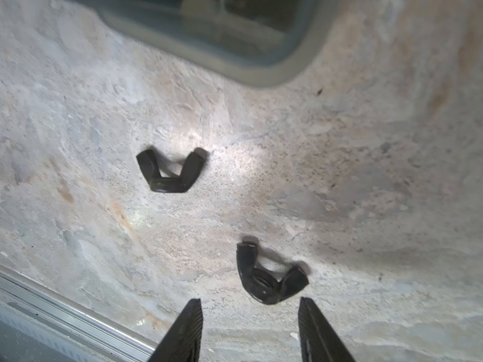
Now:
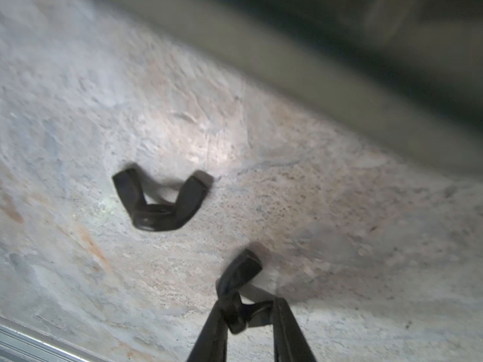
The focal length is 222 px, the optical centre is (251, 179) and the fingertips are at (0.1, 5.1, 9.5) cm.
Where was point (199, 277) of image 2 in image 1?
[205, 241]
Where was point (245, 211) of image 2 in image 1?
[234, 178]
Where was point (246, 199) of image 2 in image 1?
[233, 168]
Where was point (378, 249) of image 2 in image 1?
[340, 204]
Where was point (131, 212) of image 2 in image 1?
[149, 181]
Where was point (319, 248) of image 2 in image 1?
[295, 207]
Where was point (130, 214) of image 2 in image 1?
[149, 184]
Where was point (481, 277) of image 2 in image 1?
[429, 224]
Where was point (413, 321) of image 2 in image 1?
[383, 273]
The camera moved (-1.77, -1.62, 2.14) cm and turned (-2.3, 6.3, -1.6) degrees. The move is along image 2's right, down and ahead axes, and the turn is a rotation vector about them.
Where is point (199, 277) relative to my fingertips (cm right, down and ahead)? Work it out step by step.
Same point in image 1: (205, 241)
Lens distortion: small
With the camera's turn undone = (205, 241) rotated by (2.3, -6.3, 1.6) degrees = (178, 232)
Shift in y = 232 - 277 = -45 px
Pixels from centre = 232 - 179 = 53 px
Depth = (focal length * move down - pixels from centre * move ahead) / shift = (222 * (-1.62) - 53 * 2.14) / (-45) = (-359.64 - 113.42) / (-45) = -473.06 / (-45) = 10.5 cm
Right of the camera ≈ -2.5 cm
Down from the camera ≈ 4.3 cm
Offset = (right, down, depth) - fingertips = (-2.5, 4.3, 10.5) - (0.1, 5.1, 9.5) = (-2.6, -0.8, 1.0) cm
Would closing now pinch that exact spot? maybe
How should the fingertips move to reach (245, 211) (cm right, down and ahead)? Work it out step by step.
Same point in image 1: (234, 178)
Lens distortion: small
With the camera's turn undone = (234, 178) rotated by (2.3, -6.3, 1.6) degrees = (209, 168)
Shift in y = 168 - 211 = -43 px
Pixels from centre = 168 - 179 = -11 px
Depth = (focal length * move down - pixels from centre * move ahead) / shift = (222 * (-1.62) - (-11) * 2.14) / (-43) = (-359.64 - (-23.54)) / (-43) = -336.1 / (-43) = 7.8 cm
Right of the camera = (x - centre x) * depth / focal length = (245 - 251) * 7.8 / 222 = -0.2 cm
Down from the camera = (y - centre y) * depth / focal length = (211 - 179) * 7.8 / 222 = 1.1 cm
Offset = (right, down, depth) - fingertips = (-0.2, 1.1, 7.8) - (0.1, 5.1, 9.5) = (-0.3, -4.0, -1.7) cm
Would closing now pinch that exact spot? no
